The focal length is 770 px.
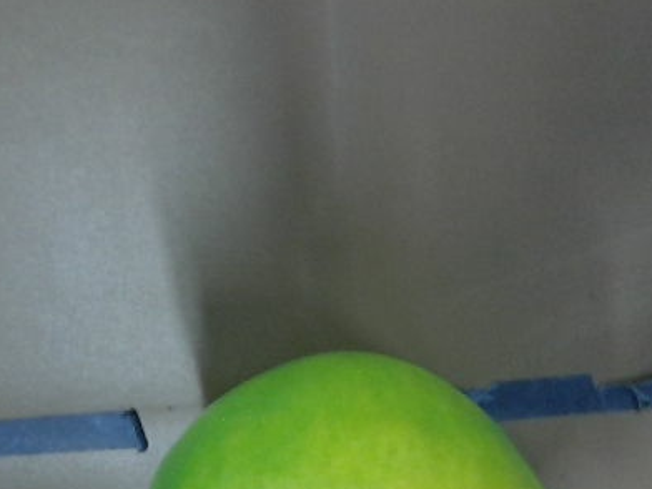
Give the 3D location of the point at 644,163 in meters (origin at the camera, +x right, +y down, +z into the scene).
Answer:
(0.061, -0.015, 0.154)

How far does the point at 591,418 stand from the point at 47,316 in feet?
0.398

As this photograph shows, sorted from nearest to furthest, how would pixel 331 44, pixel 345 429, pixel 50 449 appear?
pixel 345 429
pixel 331 44
pixel 50 449

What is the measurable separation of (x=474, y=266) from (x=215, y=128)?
6.0cm

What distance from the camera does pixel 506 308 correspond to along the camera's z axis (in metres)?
0.164

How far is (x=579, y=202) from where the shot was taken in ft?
0.514

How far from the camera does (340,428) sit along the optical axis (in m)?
0.124

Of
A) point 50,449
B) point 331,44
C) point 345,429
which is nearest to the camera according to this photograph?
point 345,429

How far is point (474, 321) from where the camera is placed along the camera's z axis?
0.165m

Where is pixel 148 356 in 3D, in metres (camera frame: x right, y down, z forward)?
(-0.039, 0.025, 0.168)

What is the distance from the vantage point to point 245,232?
15.9 cm

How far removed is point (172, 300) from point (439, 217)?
2.32 inches

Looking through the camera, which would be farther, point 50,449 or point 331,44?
point 50,449

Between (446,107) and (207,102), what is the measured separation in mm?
46

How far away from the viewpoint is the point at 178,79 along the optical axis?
15.0 cm

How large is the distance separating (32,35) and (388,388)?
9.5cm

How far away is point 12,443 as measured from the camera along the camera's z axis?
0.175 metres

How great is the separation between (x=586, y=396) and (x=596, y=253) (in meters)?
0.033

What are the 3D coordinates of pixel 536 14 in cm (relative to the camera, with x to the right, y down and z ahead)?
(3.8, -4.2, 14.6)

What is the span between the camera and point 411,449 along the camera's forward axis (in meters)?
0.123

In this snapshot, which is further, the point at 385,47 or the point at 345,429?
the point at 385,47

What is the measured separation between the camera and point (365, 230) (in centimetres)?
15.9
